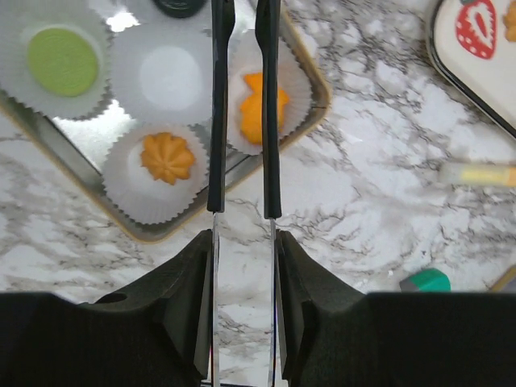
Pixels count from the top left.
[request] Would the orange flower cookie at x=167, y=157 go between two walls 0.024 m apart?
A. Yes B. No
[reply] B
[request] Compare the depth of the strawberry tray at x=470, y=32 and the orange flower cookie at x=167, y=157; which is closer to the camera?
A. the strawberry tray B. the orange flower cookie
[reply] B
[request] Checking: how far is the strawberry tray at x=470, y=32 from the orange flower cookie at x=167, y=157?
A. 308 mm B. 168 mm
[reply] A
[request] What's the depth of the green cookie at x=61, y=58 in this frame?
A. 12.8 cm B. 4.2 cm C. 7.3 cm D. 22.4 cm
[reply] D
